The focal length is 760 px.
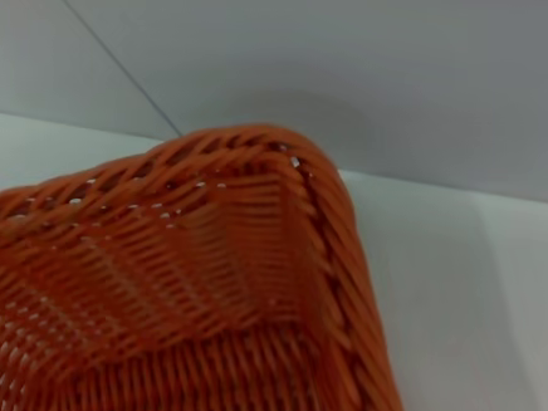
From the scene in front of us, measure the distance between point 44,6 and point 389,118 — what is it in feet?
0.477

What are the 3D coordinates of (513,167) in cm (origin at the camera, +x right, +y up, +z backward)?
(9.1, 1.4, -29.7)

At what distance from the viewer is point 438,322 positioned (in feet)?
1.033

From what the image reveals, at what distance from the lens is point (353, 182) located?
354 mm

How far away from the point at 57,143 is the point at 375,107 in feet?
0.663

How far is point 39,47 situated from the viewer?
346 mm

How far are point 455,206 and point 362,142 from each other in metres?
0.052

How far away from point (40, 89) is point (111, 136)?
0.043m

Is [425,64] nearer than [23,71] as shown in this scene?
Yes

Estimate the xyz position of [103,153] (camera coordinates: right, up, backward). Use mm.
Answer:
(-90, 27, -400)

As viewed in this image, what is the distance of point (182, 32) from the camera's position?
0.288m

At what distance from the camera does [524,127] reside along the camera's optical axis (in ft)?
0.885

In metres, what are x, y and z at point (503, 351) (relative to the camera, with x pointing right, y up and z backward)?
(0.089, -0.057, -0.301)

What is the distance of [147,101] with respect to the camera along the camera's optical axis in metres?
0.354

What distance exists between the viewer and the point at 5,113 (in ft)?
1.455

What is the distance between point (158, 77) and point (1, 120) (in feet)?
0.522

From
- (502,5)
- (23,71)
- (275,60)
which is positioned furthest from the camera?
(23,71)

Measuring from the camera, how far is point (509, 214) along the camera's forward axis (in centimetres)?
32.6

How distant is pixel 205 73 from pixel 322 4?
8.0 centimetres

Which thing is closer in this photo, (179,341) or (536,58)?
(536,58)

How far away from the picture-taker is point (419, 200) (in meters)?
0.338

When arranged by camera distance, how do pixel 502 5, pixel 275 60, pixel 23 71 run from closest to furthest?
pixel 502 5
pixel 275 60
pixel 23 71

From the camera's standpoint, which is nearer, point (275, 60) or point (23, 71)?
point (275, 60)
